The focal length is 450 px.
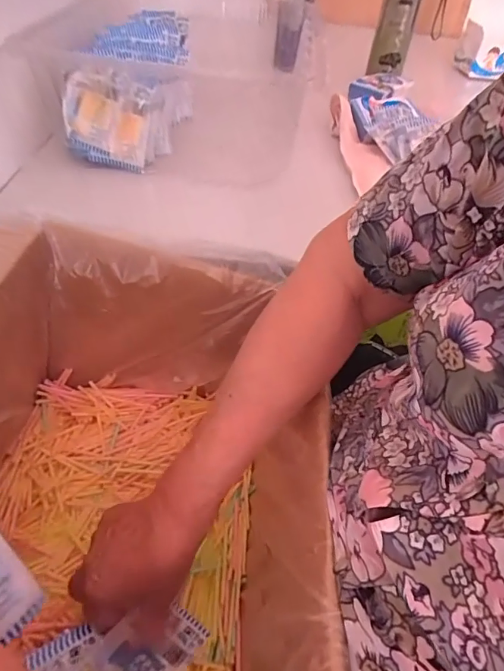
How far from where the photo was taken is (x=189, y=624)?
1.281ft

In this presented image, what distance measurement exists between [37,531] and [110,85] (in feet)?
1.622

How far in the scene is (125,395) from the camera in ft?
1.693

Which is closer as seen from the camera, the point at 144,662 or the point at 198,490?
the point at 198,490

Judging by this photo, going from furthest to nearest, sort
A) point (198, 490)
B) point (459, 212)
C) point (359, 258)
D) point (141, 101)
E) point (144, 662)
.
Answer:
point (141, 101)
point (144, 662)
point (198, 490)
point (359, 258)
point (459, 212)

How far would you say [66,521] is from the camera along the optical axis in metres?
0.432

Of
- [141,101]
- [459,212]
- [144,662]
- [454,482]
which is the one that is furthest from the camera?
[141,101]

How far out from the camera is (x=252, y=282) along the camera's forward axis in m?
0.401

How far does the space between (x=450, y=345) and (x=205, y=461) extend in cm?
19.3

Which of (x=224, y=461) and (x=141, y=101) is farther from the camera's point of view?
(x=141, y=101)

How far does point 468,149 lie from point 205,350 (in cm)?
28.5

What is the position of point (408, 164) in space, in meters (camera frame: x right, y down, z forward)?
(0.090, -0.098, 0.257)

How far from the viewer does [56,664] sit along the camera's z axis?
336mm

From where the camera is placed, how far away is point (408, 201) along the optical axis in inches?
9.75

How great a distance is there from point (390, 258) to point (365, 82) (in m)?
0.646

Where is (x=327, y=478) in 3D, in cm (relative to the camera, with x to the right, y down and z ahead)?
(4.9, 9.4, 29.4)

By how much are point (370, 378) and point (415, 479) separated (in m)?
0.200

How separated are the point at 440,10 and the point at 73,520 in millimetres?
1000

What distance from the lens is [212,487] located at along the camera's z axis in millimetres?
317

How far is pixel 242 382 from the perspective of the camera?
31.9cm

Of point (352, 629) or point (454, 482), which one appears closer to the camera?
point (454, 482)

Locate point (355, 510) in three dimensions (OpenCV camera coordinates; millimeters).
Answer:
(58, 98, 249)

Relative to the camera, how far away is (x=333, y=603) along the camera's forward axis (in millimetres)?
244
